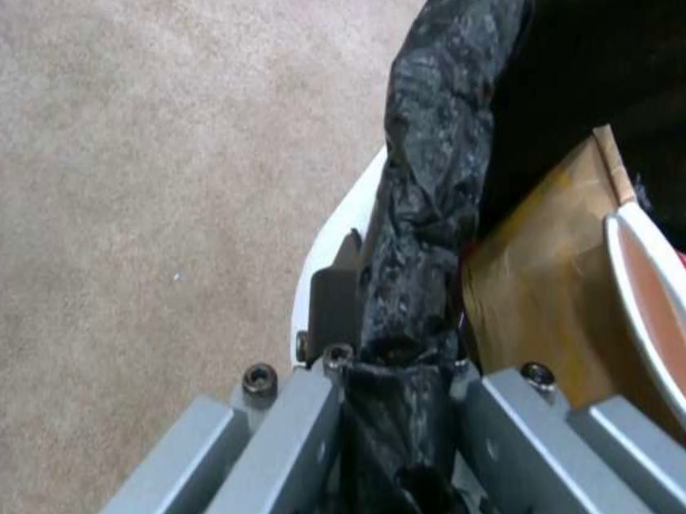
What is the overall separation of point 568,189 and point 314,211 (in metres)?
0.48

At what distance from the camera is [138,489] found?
67 millimetres

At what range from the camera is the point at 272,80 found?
2.286ft

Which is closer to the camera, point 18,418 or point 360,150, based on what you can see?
point 18,418

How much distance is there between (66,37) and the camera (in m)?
0.57

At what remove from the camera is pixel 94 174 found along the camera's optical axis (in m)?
0.50

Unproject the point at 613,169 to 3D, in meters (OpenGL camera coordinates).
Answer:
(0.098, 0.024, -0.147)

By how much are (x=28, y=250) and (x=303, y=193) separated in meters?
0.35

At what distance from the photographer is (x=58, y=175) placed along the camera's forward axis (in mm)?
485

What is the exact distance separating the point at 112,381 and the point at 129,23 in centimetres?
43.7

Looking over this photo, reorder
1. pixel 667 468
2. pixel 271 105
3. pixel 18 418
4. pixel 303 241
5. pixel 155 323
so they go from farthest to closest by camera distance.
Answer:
pixel 271 105
pixel 303 241
pixel 155 323
pixel 18 418
pixel 667 468

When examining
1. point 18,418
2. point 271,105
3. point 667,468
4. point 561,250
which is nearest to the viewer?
point 667,468

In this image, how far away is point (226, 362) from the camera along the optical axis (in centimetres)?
47.6

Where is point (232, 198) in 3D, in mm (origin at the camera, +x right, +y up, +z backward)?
(-159, 64, -571)

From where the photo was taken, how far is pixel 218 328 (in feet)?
1.60

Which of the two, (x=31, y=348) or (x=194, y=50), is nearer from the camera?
(x=31, y=348)

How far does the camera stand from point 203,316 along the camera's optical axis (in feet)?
1.60

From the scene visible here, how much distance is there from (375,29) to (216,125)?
0.45 metres

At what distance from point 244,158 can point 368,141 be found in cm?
23.6

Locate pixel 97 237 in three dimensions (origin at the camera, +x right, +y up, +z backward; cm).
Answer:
(-29.7, 1.8, -47.4)

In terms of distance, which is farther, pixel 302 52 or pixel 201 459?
pixel 302 52

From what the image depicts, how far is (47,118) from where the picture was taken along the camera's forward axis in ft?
1.66

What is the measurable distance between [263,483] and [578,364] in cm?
12.4
